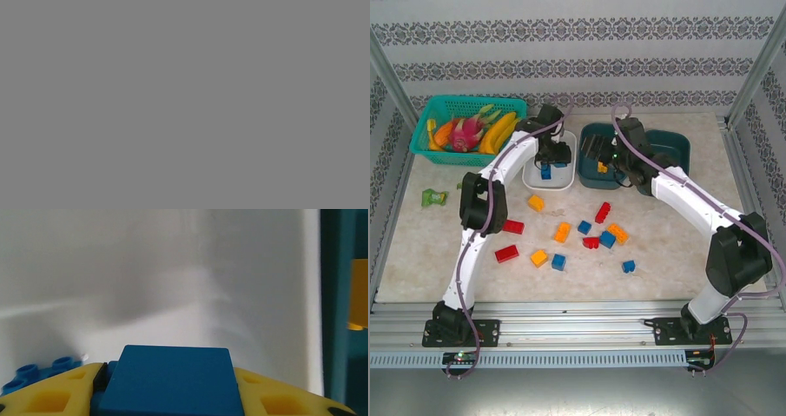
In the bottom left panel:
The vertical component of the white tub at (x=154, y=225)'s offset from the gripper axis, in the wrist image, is 0.042 m up.
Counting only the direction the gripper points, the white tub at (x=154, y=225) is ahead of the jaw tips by 0.062 m.
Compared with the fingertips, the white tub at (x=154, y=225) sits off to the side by 0.006 m left.
